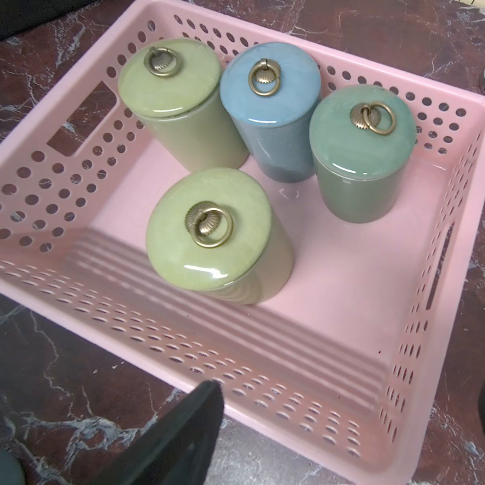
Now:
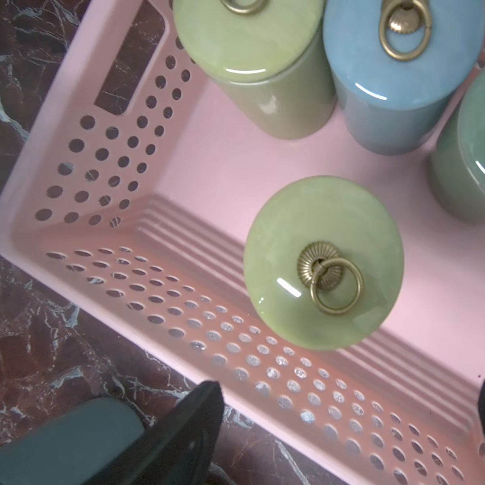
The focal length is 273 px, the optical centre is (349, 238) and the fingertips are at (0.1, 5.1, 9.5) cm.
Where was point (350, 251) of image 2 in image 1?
[225, 205]
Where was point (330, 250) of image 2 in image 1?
[209, 205]
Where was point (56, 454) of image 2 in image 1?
out of view
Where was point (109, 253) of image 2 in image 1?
[35, 269]
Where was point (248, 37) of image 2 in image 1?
[166, 90]
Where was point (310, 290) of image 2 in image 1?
[192, 233]
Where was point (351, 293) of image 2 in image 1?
[224, 231]
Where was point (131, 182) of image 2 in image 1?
[68, 212]
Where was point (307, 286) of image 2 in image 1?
[190, 232]
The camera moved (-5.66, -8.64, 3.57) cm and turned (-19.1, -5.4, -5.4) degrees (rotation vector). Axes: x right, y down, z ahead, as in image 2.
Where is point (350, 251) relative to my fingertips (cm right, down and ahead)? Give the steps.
Match in image 1: (225, 205)
Lens distortion: small
Corrected for the turn = (225, 205) rotated by (19.1, 5.4, 5.4) degrees = (252, 97)
Disparity in y = 97 - 251 = -154 px
Pixels from centre = 97 - 238 = -141 px
Depth = (focal length * move down - pixels from centre * move ahead) / disparity = (273 * (-8.64) - (-141) * 3.57) / (-154) = (-2358.72 - (-503.37)) / (-154) = -1855.35 / (-154) = 12.0 cm
Right of the camera = (x - centre x) * depth / focal length = (350 - 349) * 12.0 / 273 = 0.0 cm
Down from the camera = (y - centre y) * depth / focal length = (251 - 238) * 12.0 / 273 = 0.6 cm
Offset = (right, down, depth) - fingertips = (0.0, 0.6, 12.0) - (0.1, 5.1, 9.5) = (-0.1, -4.5, 2.5) cm
Would closing now pinch that exact spot? no
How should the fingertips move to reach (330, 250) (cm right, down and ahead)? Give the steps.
Match in image 1: (209, 205)
Lens distortion: small
Corrected for the turn = (209, 205) rotated by (19.1, 5.4, 5.4) degrees = (235, 95)
Disparity in y = 95 - 250 = -155 px
Pixels from centre = 95 - 238 = -143 px
Depth = (focal length * move down - pixels from centre * move ahead) / disparity = (273 * (-8.64) - (-143) * 3.57) / (-155) = (-2358.72 - (-510.51)) / (-155) = -1848.21 / (-155) = 11.9 cm
Right of the camera = (x - centre x) * depth / focal length = (330 - 349) * 11.9 / 273 = -0.8 cm
Down from the camera = (y - centre y) * depth / focal length = (250 - 238) * 11.9 / 273 = 0.5 cm
Offset = (right, down, depth) - fingertips = (-0.8, 0.5, 11.9) - (0.1, 5.1, 9.5) = (-0.9, -4.6, 2.4) cm
Would closing now pinch that exact spot? no
